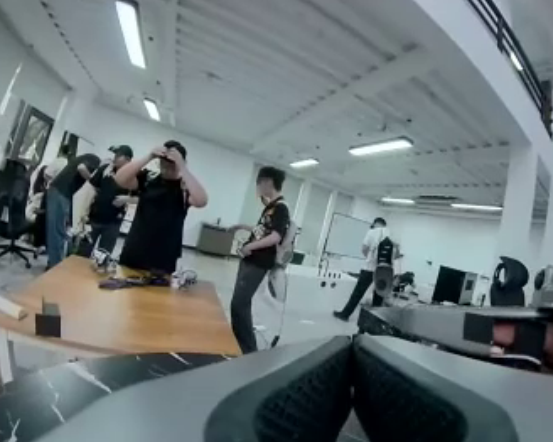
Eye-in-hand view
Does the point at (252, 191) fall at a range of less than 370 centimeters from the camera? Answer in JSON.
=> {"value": false}
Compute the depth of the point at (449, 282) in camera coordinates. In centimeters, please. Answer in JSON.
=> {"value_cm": 276.3}
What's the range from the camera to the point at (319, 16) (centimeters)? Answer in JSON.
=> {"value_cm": 169.2}
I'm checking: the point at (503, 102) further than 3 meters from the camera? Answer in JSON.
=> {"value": false}
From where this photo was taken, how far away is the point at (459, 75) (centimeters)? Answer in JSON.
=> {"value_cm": 137.0}
